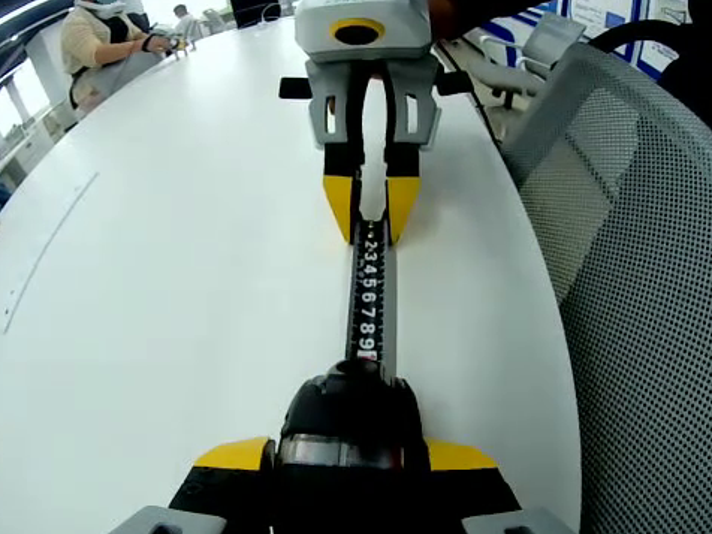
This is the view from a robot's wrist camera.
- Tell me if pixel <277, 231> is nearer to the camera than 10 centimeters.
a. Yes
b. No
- b
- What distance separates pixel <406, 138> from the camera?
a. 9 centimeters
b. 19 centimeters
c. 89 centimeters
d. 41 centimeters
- b
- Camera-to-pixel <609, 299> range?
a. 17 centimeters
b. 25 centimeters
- a
